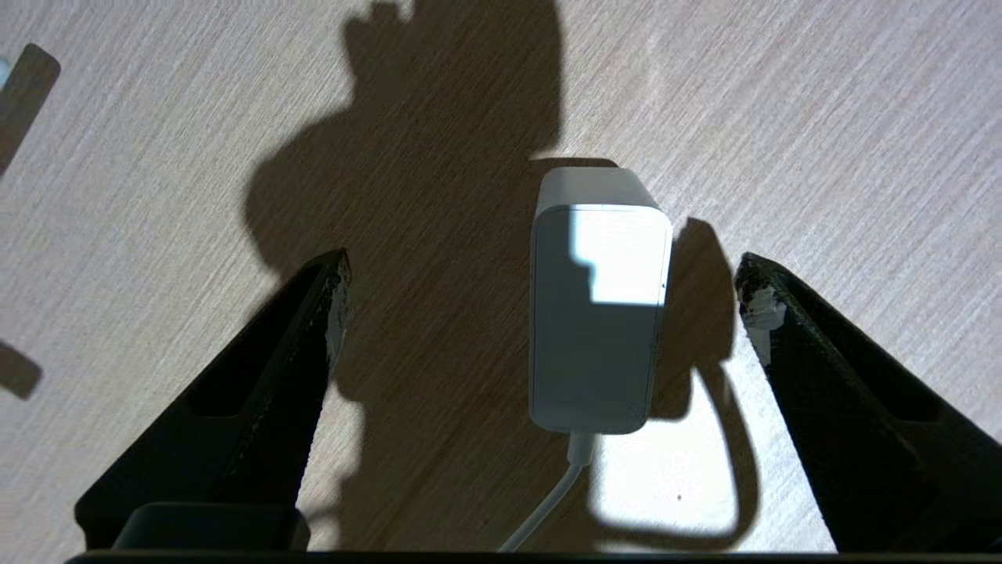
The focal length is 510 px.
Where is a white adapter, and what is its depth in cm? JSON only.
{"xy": [600, 225], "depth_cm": 9.9}
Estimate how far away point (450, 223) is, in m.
0.161
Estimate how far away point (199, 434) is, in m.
0.070
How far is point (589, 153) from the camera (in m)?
0.156
